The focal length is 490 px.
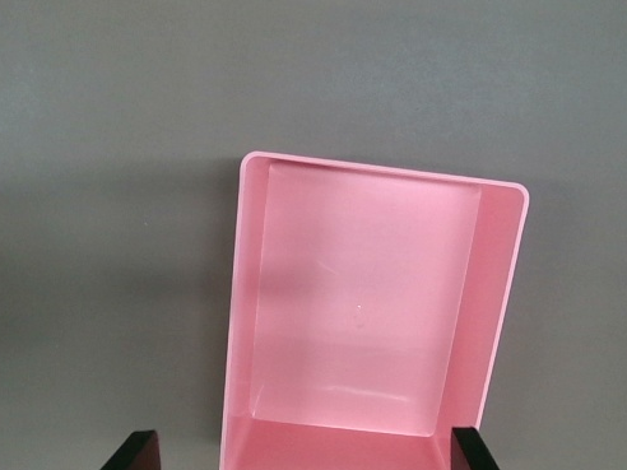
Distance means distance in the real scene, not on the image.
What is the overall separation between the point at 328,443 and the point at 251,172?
0.312 meters

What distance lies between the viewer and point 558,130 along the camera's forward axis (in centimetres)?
48.1

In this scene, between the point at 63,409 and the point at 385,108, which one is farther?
the point at 63,409

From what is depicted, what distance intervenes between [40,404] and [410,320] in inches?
17.15

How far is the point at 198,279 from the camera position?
1.745 ft

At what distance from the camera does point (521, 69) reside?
18.53 inches

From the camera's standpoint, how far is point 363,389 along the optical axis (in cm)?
55.0

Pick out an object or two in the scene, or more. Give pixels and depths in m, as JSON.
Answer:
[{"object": "pink bin", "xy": [495, 319], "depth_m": 0.429}]

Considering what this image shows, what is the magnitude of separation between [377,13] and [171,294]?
1.158 ft

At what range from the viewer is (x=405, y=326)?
0.531 m

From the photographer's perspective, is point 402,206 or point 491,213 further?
point 402,206

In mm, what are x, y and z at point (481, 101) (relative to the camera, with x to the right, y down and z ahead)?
(164, -130, 479)

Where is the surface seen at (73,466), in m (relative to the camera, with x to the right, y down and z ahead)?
(-0.287, 0.278, 0.588)

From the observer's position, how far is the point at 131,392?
564 millimetres

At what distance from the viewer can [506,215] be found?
0.431 m

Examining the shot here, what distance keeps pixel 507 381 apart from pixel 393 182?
262mm

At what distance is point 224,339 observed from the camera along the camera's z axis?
54.4 cm

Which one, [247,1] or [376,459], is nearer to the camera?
[247,1]
